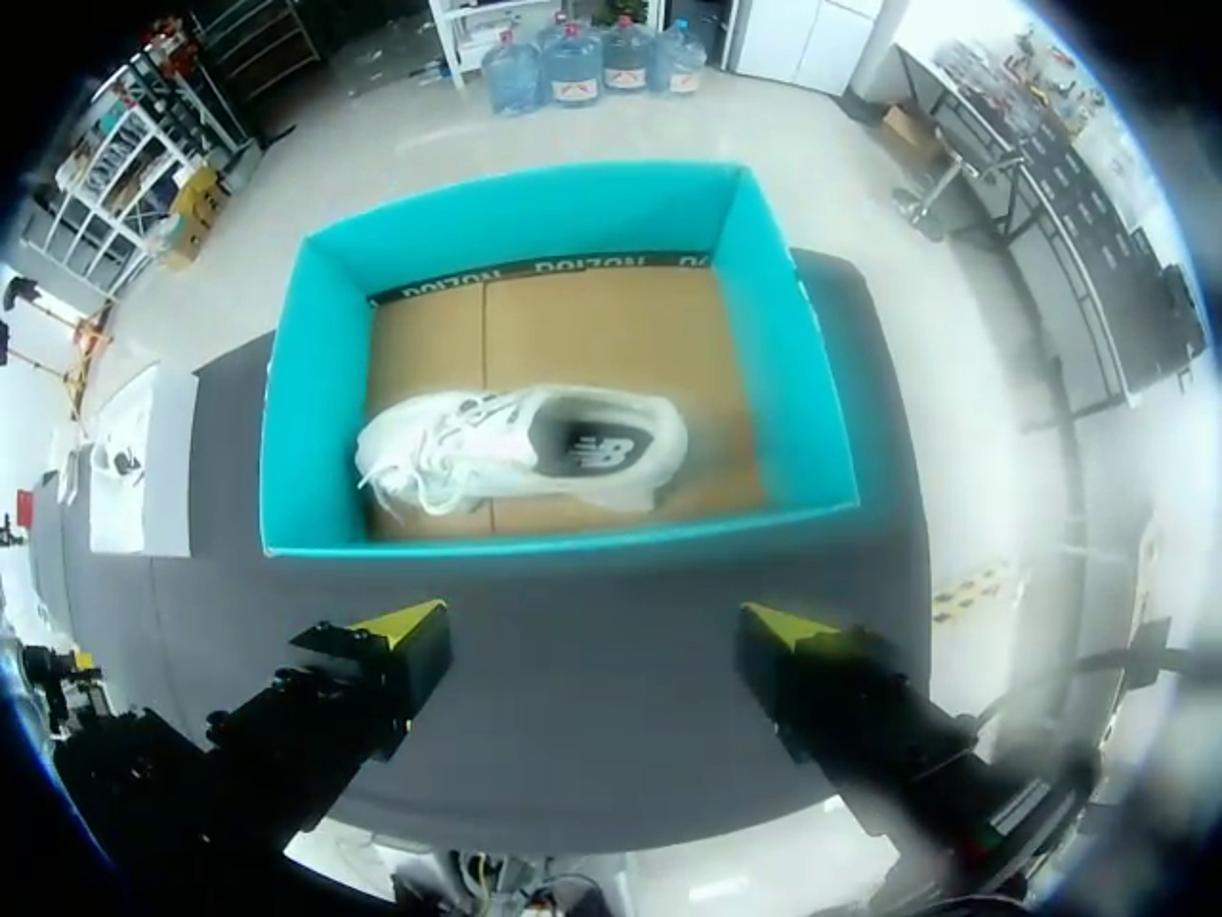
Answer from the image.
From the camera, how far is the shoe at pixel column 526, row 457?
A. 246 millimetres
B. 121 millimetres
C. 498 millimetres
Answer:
A. 246 millimetres
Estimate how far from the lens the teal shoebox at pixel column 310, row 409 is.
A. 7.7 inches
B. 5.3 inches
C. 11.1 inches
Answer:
C. 11.1 inches
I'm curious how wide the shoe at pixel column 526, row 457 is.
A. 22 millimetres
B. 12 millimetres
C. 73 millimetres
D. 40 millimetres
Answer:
C. 73 millimetres
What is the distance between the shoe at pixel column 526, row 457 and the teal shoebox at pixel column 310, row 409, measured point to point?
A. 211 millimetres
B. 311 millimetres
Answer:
A. 211 millimetres
